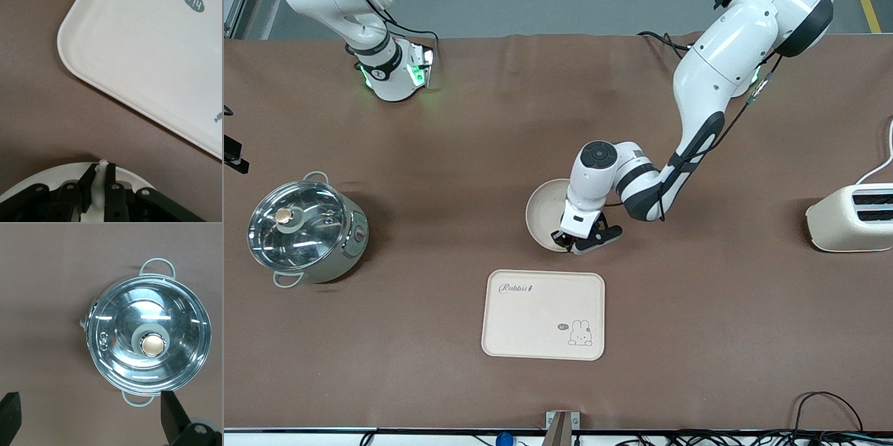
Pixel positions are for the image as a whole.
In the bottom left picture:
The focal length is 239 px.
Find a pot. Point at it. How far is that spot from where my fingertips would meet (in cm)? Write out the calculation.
Where the fingertips would meet: at (91, 395), depth ≈ 16.4 cm
Pot: at (148, 336), depth ≈ 42.1 cm
Forward = object depth − fingertip depth = 42.1 − 16.4 = 25.7 cm
Right of the fingertips ≈ 8.5 cm
Down from the fingertips ≈ -1.1 cm
Distance = √(forward² + right² + down²) = √(25.7² + 8.5² + (-1.1)²) = 27.1 cm
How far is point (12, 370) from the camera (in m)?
0.623
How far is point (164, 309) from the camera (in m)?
0.556
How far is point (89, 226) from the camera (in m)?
0.576
